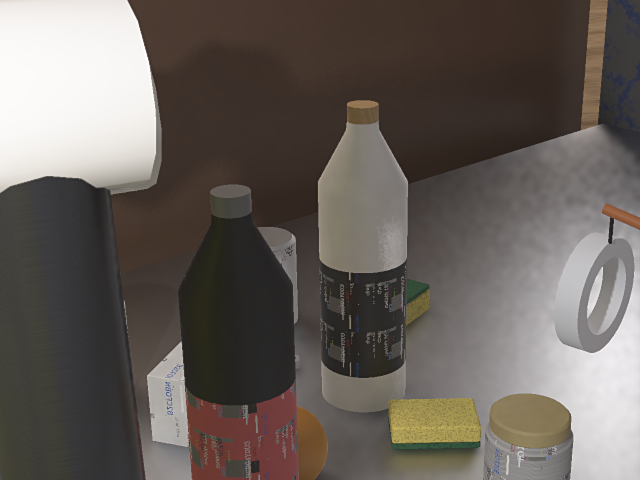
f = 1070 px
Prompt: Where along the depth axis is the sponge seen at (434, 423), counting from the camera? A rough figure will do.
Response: about 1023 mm

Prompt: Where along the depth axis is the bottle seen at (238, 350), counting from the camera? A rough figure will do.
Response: about 789 mm

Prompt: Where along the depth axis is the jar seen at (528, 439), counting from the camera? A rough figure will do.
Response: about 874 mm

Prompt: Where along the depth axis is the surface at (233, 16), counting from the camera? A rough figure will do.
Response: about 1515 mm

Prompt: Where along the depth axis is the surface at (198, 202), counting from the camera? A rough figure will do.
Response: about 1565 mm

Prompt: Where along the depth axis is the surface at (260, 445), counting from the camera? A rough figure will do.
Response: about 823 mm

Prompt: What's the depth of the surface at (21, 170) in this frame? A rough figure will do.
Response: about 499 mm

